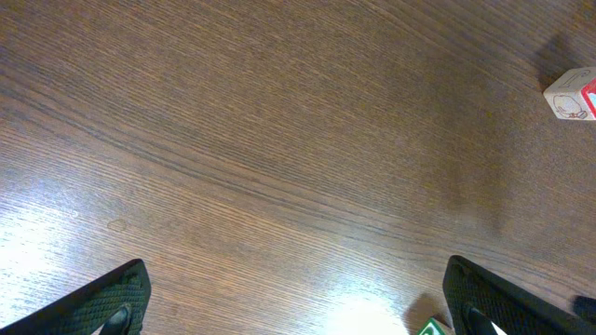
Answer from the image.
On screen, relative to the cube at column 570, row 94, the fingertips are lower.
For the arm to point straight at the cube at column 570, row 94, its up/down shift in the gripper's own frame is 0.9 in up.
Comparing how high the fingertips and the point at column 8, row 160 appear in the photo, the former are lower.
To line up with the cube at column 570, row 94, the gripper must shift right.
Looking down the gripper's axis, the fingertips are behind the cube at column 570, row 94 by 6.4 in.
